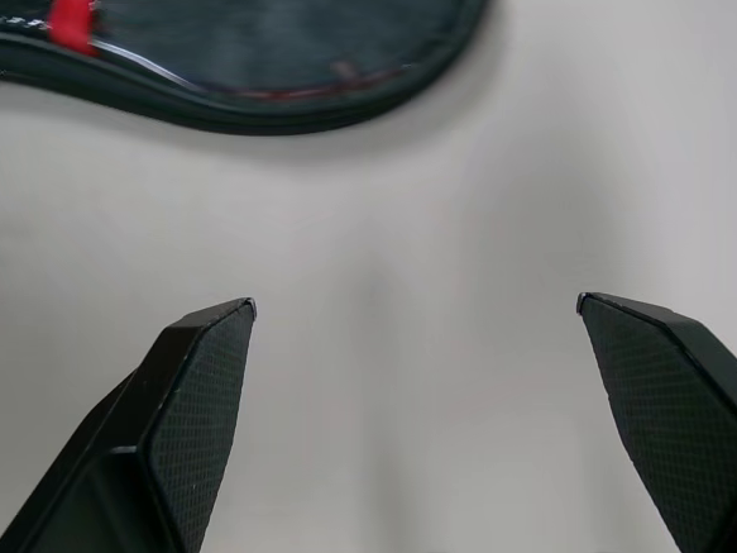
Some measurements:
Input: Estimate depth: the spot at 79,10.
Output: 17.8 cm
Input: Give the depth of the spot at 161,511 relative to the camera.
Output: 6.4 cm
Input: Could you work out the distance between the spot at 649,368 and the spot at 216,410?
Output: 7.0 cm
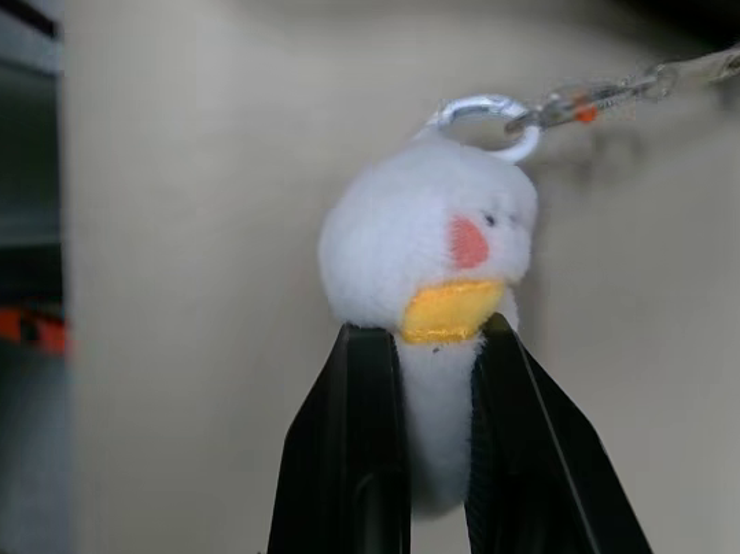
Input: Estimate depth: the spot at 599,141.
Output: 12.2 cm
Input: Give the depth of the spot at 370,365 relative to the camera.
Output: 7.1 cm
Input: Could you work out the distance between the spot at 304,446 and the spot at 569,492?
Output: 3.1 cm
